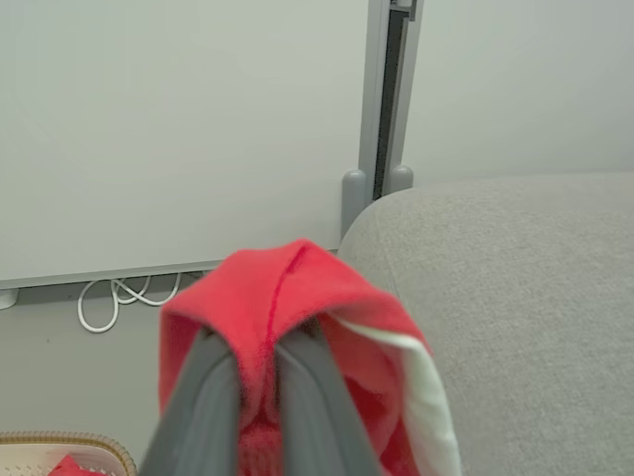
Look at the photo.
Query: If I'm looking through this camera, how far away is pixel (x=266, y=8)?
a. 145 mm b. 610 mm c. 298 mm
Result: b. 610 mm
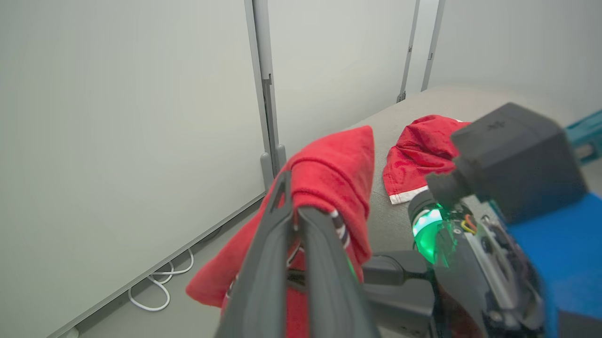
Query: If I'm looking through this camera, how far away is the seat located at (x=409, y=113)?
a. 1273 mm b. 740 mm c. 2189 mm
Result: b. 740 mm
